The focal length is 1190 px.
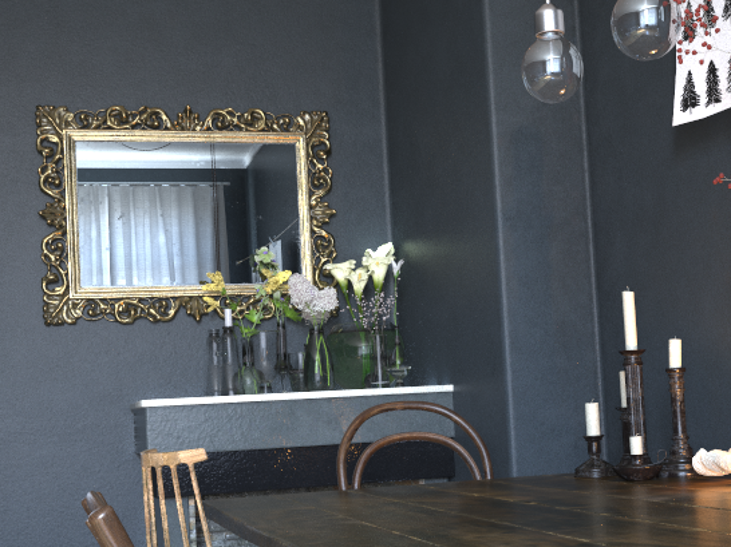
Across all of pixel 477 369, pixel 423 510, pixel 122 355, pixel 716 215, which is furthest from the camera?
pixel 122 355

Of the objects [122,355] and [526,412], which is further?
[122,355]

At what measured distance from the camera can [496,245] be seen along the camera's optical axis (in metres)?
3.46

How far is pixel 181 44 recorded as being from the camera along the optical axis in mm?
4408

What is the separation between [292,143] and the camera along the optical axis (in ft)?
14.6

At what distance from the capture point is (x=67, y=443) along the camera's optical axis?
13.5ft

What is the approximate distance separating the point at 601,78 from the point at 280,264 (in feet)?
4.79

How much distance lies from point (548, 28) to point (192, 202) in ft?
7.91

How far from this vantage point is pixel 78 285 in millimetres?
4179

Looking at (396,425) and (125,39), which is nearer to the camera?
(396,425)

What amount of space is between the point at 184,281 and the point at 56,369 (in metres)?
0.54

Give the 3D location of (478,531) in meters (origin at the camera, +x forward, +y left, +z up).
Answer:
(1.60, -0.15, -0.35)

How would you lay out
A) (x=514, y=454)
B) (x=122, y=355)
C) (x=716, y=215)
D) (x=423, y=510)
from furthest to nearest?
(x=122, y=355) → (x=514, y=454) → (x=716, y=215) → (x=423, y=510)

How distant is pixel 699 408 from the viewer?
2928 millimetres

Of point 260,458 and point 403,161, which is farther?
point 403,161

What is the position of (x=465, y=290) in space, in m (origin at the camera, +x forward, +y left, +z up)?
(3.72, -0.31, -0.06)

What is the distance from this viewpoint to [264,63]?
448cm

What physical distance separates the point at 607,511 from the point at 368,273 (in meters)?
2.47

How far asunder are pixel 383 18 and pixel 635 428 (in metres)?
2.46

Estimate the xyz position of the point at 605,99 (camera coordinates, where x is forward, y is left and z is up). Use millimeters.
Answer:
(3421, -691, 499)

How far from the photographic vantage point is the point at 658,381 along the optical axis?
313 cm

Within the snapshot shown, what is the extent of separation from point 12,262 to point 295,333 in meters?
1.02

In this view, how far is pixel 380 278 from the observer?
4.25m
